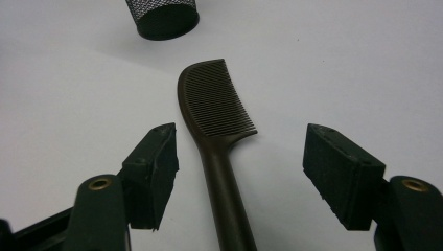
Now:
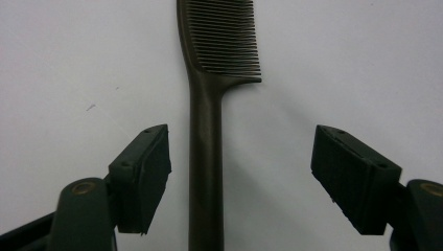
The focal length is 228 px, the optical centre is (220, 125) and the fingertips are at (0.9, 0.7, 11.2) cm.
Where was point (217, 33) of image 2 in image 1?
[212, 109]
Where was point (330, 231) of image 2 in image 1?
out of view
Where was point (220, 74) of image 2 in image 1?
[222, 135]
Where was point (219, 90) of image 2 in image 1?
[224, 147]
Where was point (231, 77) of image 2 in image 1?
[231, 135]
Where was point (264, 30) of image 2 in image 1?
[249, 104]
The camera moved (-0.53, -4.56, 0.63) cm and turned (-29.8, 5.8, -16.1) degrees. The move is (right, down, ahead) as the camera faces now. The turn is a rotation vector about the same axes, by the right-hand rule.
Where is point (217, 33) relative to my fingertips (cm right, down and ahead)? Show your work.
Match in image 1: (212, 109)
Lens distortion: small
Corrected for the turn = (212, 109) rotated by (29.8, -5.8, 16.1) degrees = (210, -33)
Parallax in y = -33 - 33 = -66 px
Pixels from centre = -33 - 125 = -158 px
Depth = (focal length * move down - pixels from centre * move ahead) / parallax = (228 * (-4.56) - (-158) * 0.63) / (-66) = (-1039.68 - (-99.54)) / (-66) = -940.14 / (-66) = 14.2 cm
Right of the camera = (x - centre x) * depth / focal length = (217 - 220) * 14.2 / 228 = -0.2 cm
Down from the camera = (y - centre y) * depth / focal length = (33 - 125) * 14.2 / 228 = -5.7 cm
Offset = (right, down, depth) - fingertips = (-0.2, -5.7, 14.2) - (0.9, 0.7, 11.2) = (-1.1, -6.4, 3.0) cm
Between the fingers? no
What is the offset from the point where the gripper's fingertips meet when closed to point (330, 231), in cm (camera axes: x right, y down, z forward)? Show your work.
Match in image 1: out of view, so can't triangulate
Depth ≈ 14.2 cm
Right of the camera = (x - centre x) * depth / focal length = (330 - 220) * 14.2 / 228 = 6.9 cm
Down from the camera = (y - centre y) * depth / focal length = (231 - 125) * 14.2 / 228 = 6.6 cm
Offset = (right, down, depth) - fingertips = (6.9, 6.6, 14.2) - (0.9, 0.7, 11.2) = (6.0, 5.9, 3.0) cm
Between the fingers? no
